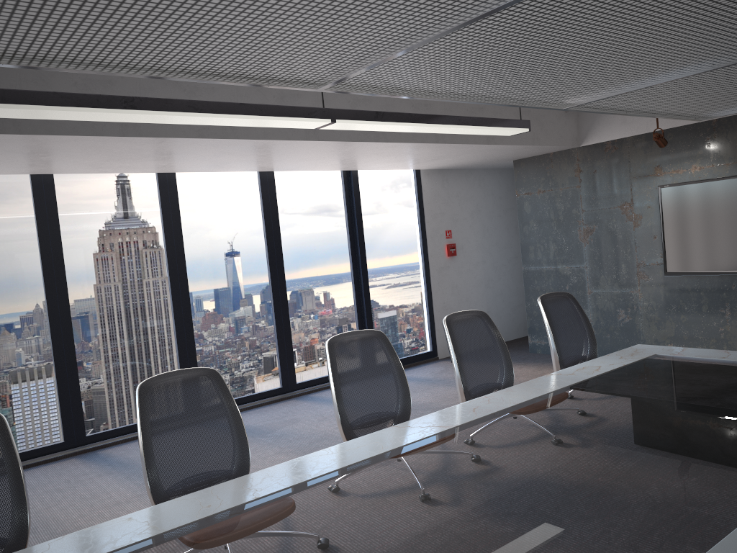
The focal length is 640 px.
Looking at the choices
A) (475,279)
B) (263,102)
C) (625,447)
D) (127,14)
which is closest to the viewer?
(127,14)

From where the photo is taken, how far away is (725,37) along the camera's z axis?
8.02 ft

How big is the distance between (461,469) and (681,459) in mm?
817

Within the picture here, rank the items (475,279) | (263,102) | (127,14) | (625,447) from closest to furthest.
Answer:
(127,14) → (625,447) → (263,102) → (475,279)

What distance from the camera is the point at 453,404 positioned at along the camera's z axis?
20.6 feet

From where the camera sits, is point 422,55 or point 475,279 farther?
point 475,279

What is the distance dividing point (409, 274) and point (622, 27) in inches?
247

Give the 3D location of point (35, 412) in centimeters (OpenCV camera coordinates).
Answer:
(-298, 122, 571)

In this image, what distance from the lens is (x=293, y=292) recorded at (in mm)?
7369

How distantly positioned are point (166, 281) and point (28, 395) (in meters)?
1.61

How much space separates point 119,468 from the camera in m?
5.32

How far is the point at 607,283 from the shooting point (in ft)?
24.4

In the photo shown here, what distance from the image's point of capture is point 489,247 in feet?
30.5

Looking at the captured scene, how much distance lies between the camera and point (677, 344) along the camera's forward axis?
6.87 meters

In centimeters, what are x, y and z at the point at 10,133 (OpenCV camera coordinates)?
(-219, -87, 390)

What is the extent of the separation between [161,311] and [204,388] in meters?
3.72

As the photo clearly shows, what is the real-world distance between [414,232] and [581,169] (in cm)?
223

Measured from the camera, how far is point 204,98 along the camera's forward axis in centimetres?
468

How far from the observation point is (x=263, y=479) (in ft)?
8.52

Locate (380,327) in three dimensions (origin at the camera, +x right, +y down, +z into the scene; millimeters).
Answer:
(150, 650, 8066)

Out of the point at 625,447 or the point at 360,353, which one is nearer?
the point at 625,447

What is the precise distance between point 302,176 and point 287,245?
835 mm

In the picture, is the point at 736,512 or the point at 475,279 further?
the point at 475,279
